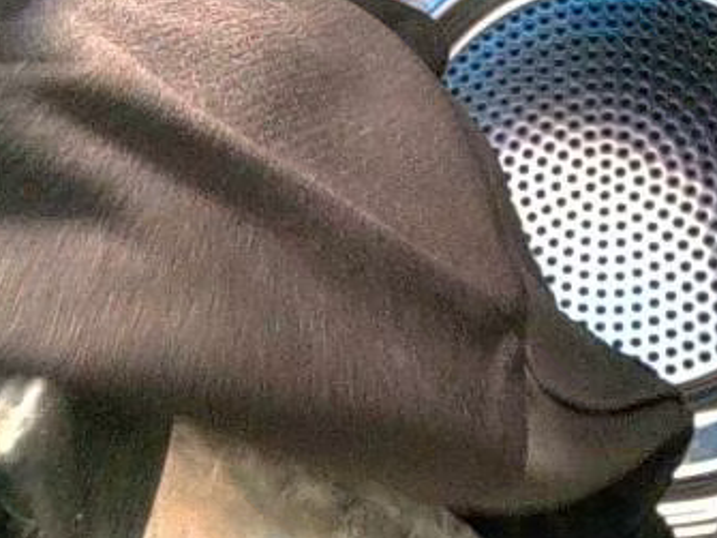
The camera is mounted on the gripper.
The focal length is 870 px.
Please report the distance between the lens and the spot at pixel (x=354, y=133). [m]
0.103 m
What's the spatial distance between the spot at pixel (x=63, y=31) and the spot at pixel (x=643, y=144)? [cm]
63.3 cm
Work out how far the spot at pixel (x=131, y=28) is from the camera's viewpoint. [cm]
8.8 cm
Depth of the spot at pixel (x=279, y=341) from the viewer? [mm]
80 mm
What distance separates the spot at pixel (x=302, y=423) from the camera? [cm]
8.0 cm
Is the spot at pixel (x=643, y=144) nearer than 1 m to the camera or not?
yes
